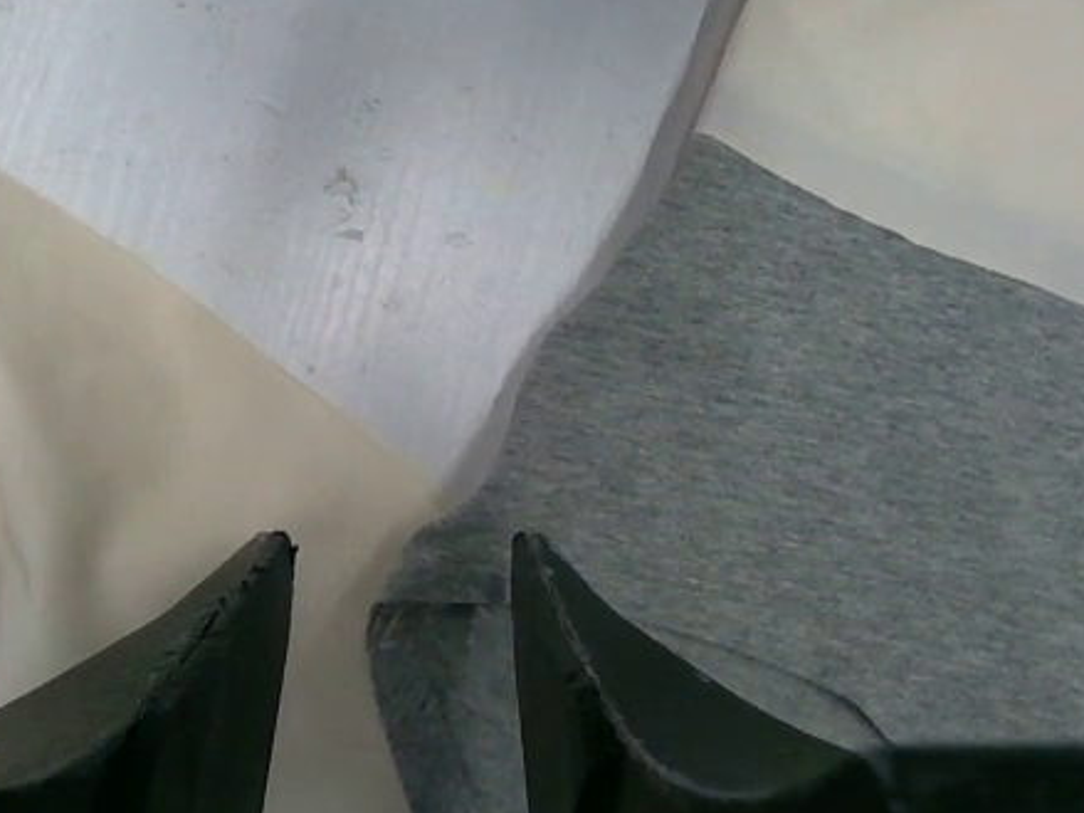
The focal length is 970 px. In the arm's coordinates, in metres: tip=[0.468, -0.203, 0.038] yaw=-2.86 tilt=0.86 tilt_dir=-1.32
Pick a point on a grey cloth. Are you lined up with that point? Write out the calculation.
Grey cloth: at (863, 468)
Spot straight below the gripper: (404, 531)
Offset right in the image ≈ 0.084 m
Offset up in the image ≈ 0.011 m
Image right, in the arm's axes = (cos(yaw), sin(yaw)) = (cos(-2.86), sin(-2.86)) = (-0.961, -0.278)
Image up, in the arm's axes = (-sin(yaw), cos(yaw)) = (0.278, -0.961)
Move = offset right × image right + offset up × image up = 0.084 × (-0.961, -0.278) + 0.011 × (0.278, -0.961) = (-0.078, -0.034) m
New position = tip + move = (0.468, -0.203) + (-0.078, -0.034) = (0.390, -0.237) m
Length of the move = √((-0.078)² + (-0.034)²) = 0.085 m
Lined up (within 0.02 m)? 0.085 ≥ 0.02, so no
